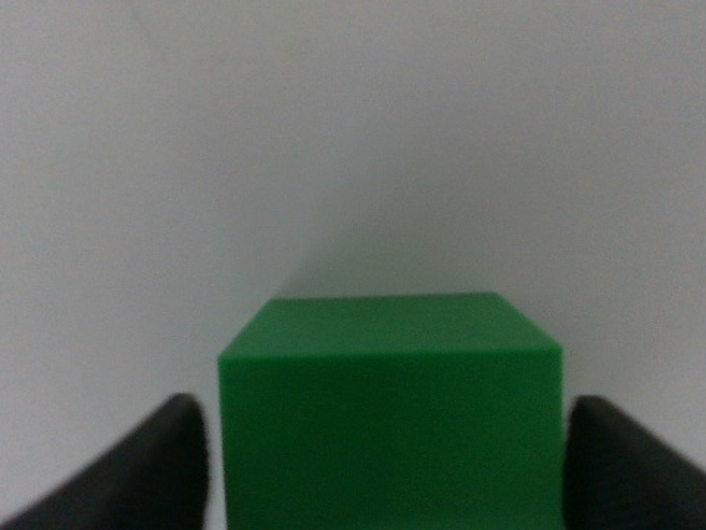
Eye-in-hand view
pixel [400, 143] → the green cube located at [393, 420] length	71 mm
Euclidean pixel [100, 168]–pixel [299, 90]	50 mm
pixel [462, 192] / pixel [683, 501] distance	87 mm
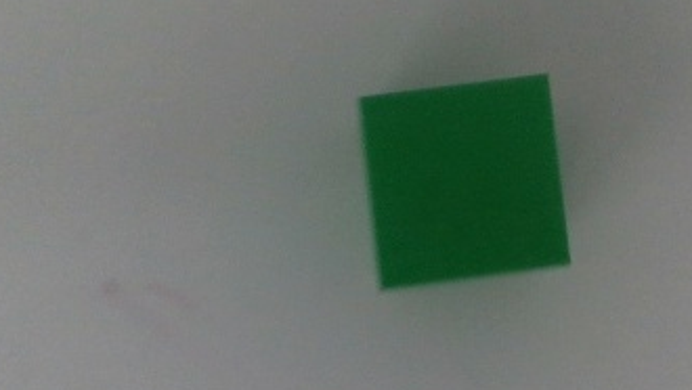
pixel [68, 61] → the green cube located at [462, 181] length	132 mm
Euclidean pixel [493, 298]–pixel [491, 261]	53 mm
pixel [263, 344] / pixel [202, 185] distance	52 mm
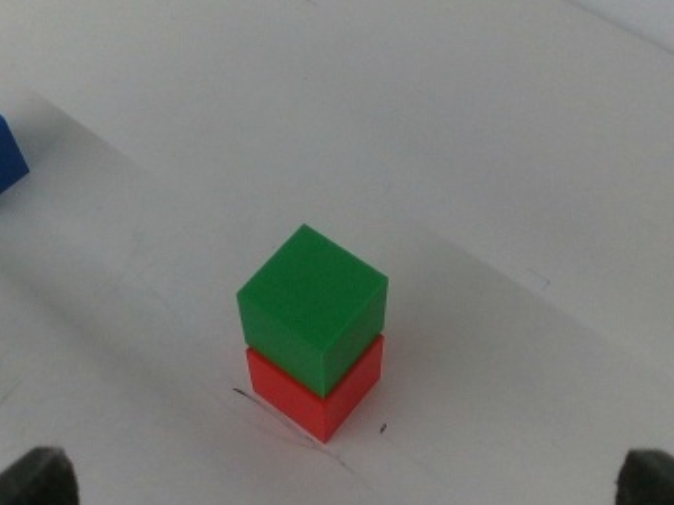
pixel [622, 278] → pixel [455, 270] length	98 mm
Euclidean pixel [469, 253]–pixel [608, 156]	120 mm
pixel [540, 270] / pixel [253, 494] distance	214 mm
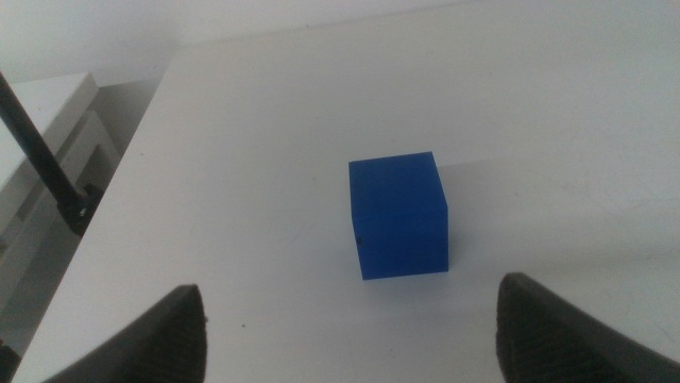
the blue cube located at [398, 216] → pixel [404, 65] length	271 mm
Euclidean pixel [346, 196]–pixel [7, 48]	514 mm
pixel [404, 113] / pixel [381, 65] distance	97 mm
